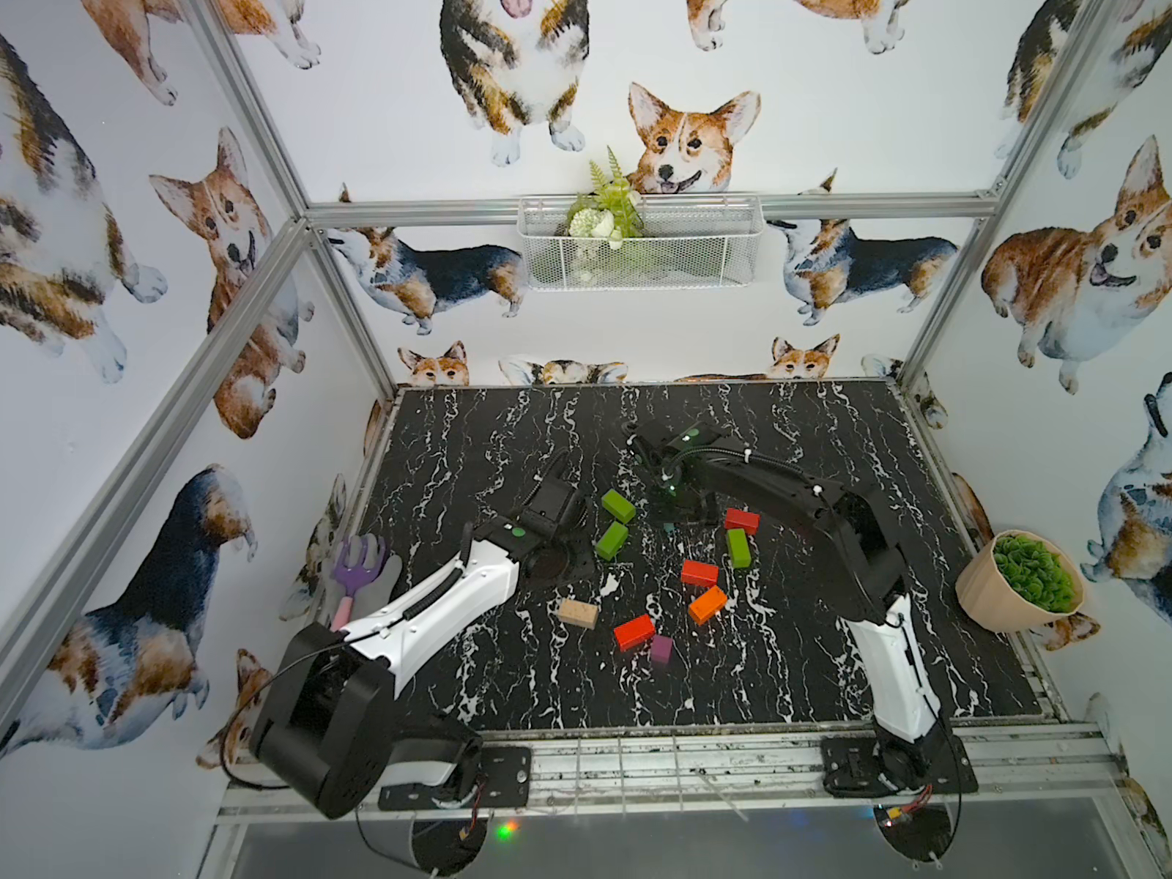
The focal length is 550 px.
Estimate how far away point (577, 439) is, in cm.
114.6
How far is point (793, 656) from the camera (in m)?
0.86
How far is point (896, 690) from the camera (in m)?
0.62
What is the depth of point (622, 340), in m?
1.21
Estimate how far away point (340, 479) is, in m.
1.07
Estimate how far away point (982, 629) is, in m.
0.88
